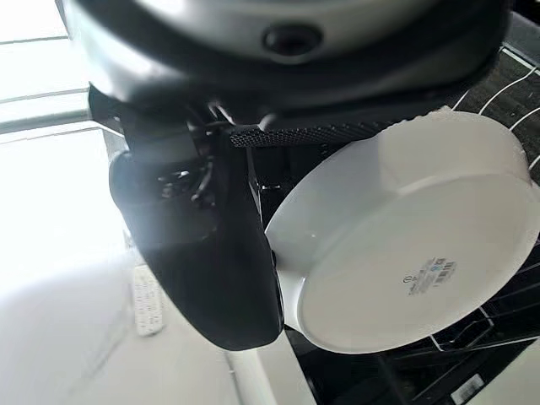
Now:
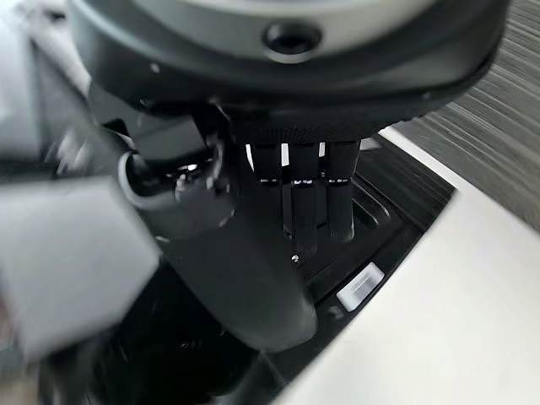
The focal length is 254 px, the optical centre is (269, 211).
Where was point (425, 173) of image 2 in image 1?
out of view
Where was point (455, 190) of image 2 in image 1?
out of view
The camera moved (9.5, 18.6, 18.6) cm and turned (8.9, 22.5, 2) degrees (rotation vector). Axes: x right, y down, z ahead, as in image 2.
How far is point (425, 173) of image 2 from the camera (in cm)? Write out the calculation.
In image 1: out of view, so can't triangulate
Depth by eye ≈ 37.4 cm
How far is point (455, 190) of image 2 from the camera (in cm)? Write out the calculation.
In image 1: out of view, so can't triangulate
Depth by eye ≈ 37.6 cm
